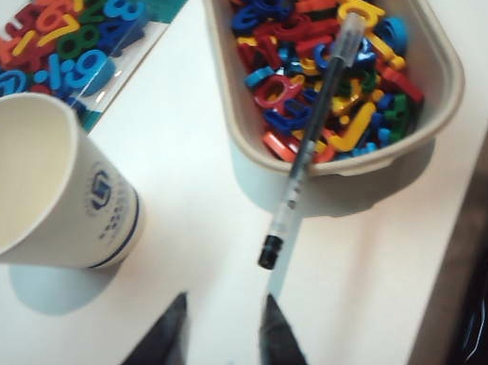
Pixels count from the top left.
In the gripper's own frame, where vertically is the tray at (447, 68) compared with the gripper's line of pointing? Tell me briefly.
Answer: Estimate: 0.4in up.
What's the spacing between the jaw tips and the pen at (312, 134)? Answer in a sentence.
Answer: I estimate 4.3in.
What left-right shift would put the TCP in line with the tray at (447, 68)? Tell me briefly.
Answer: Around 3.7in right.
